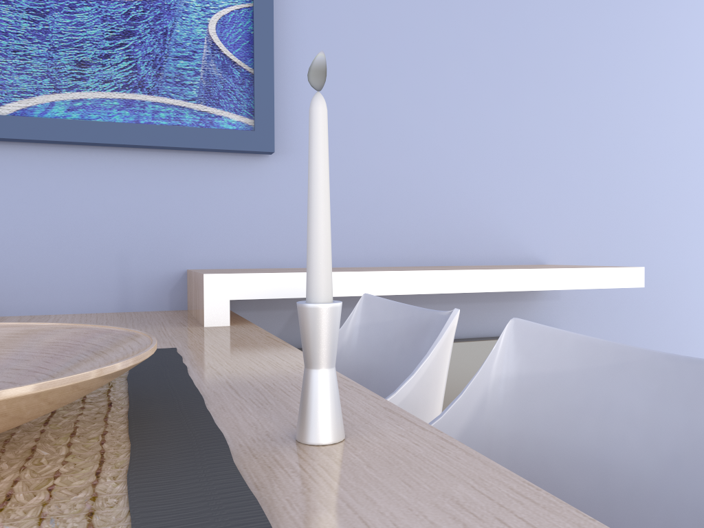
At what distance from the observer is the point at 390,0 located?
2.04m

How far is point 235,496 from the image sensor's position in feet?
1.35

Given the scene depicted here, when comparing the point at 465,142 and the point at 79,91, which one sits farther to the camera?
the point at 465,142

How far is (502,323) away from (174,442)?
1819 millimetres

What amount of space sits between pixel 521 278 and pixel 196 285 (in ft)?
2.87

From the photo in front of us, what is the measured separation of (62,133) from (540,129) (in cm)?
160

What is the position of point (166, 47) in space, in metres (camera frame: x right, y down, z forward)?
(-0.53, -0.62, 1.74)

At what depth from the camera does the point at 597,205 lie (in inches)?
92.3

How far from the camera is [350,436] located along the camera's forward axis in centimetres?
55

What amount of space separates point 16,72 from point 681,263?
245cm

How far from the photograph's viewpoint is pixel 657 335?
245 cm

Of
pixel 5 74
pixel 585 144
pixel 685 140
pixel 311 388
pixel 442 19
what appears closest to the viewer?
pixel 311 388

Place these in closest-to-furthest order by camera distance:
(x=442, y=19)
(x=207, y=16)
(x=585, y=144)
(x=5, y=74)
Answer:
(x=5, y=74)
(x=207, y=16)
(x=442, y=19)
(x=585, y=144)

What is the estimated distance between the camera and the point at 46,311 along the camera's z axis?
1.71 meters

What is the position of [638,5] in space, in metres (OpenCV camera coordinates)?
(1.13, -1.02, 2.40)

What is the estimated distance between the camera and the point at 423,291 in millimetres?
1588

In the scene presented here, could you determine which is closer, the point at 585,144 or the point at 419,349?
the point at 419,349

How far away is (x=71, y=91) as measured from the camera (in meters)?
1.66

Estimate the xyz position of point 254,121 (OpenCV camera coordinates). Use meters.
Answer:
(-0.29, -0.43, 1.82)

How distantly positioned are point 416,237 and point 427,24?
73cm

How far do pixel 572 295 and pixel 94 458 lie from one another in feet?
6.87

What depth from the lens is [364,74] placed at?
79.3 inches

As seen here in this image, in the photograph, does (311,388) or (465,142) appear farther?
(465,142)
